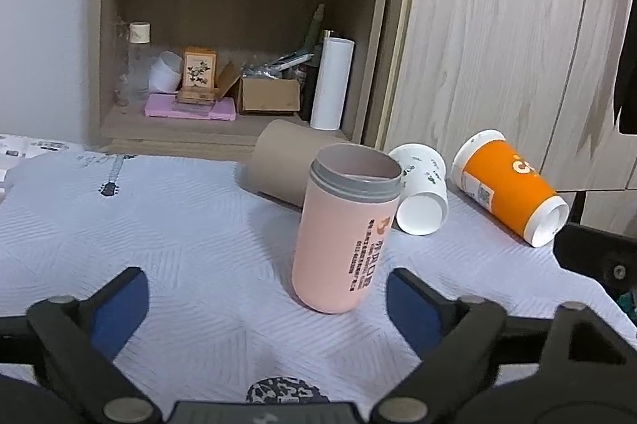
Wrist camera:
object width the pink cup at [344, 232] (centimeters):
5.9
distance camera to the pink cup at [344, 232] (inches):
11.3
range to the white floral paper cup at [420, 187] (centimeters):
42.2
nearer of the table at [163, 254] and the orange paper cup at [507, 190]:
table
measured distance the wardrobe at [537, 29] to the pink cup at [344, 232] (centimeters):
69.2
